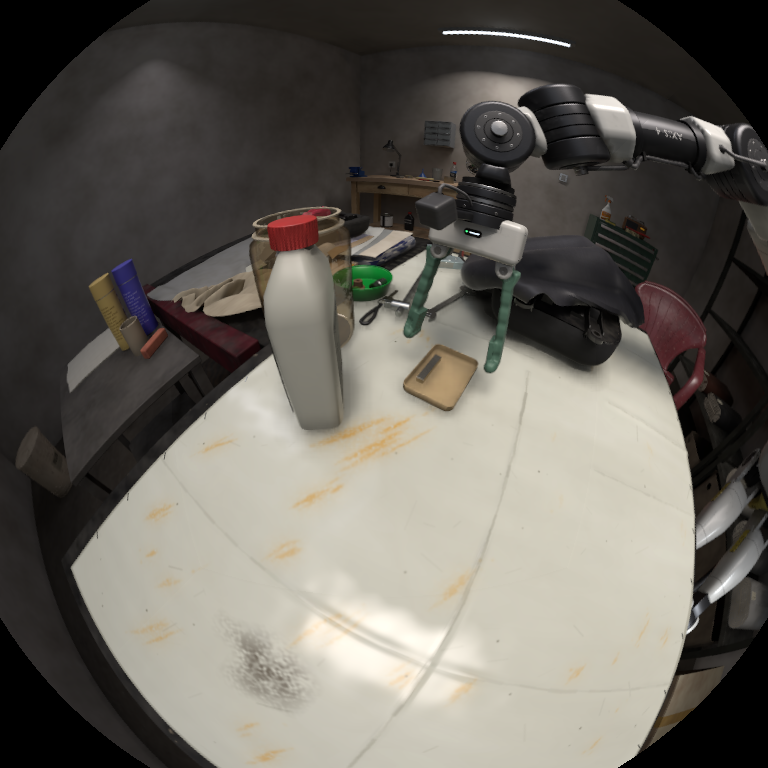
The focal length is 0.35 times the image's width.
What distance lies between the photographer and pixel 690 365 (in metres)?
1.087

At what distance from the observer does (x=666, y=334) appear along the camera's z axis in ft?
3.055

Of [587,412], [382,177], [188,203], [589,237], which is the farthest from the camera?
[382,177]

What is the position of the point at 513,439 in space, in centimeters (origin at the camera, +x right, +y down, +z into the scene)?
(16.4, 7.0, 31.1)

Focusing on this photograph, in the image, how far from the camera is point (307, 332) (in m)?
0.213

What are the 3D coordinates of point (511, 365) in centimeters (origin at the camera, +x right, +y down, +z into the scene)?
(20.8, -3.0, 40.9)

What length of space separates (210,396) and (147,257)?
1.991m

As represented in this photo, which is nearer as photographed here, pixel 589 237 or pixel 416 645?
pixel 416 645

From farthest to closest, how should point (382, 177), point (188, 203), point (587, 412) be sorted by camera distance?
point (382, 177) → point (188, 203) → point (587, 412)

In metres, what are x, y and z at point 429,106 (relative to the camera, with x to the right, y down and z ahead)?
(0.500, -3.048, 1.822)

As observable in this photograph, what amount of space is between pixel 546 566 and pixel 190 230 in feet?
8.385

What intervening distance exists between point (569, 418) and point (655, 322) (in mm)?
1517

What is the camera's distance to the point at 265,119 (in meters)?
1.411

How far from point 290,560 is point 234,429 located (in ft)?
0.598

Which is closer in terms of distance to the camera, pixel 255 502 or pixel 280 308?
pixel 280 308

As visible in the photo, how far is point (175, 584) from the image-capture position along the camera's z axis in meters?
0.167

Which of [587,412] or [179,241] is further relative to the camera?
[179,241]

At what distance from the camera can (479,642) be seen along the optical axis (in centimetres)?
15.4

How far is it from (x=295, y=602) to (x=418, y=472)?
0.613 feet

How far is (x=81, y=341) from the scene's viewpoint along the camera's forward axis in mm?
1019

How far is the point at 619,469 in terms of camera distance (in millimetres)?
268

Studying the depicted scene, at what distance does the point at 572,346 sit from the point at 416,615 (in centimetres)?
44.1

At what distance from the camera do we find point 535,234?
2.307m
